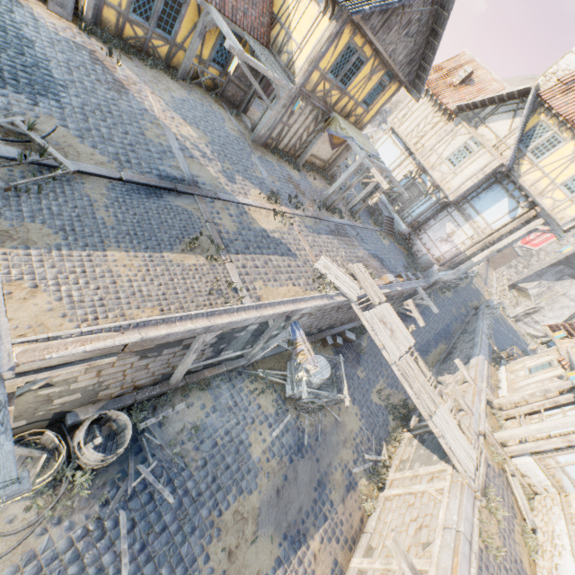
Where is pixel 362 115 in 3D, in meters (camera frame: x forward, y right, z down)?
(15.20, 3.97, -9.09)

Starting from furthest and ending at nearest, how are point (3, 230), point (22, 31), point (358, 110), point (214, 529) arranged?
point (358, 110), point (22, 31), point (214, 529), point (3, 230)

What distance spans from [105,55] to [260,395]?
12885 mm

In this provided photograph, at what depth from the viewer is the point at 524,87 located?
48.5ft

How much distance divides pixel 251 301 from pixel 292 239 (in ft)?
13.4

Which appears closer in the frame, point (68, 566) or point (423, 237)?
point (68, 566)

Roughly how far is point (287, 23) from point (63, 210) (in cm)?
1234

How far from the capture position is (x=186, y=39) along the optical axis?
11.5 metres

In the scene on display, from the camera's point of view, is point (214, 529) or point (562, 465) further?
point (562, 465)

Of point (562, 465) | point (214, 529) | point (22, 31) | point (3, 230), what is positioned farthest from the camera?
point (562, 465)

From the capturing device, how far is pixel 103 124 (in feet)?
25.8

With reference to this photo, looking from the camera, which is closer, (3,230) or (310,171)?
(3,230)

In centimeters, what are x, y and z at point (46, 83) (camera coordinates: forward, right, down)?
(736, -618, -523)

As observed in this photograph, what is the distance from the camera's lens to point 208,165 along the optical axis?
10.1 meters

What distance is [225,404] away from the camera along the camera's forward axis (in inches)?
361

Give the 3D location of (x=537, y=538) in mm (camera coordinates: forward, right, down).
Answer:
(9953, 8662, 8693)

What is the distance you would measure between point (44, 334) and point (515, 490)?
15.3 m

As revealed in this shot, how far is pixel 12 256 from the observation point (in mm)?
4777

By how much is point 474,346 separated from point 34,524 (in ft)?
70.8

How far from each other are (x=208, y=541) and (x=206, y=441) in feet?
7.20

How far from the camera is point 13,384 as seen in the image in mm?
4281

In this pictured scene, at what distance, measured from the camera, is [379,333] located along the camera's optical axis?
10586 mm

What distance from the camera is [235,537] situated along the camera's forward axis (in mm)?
7406
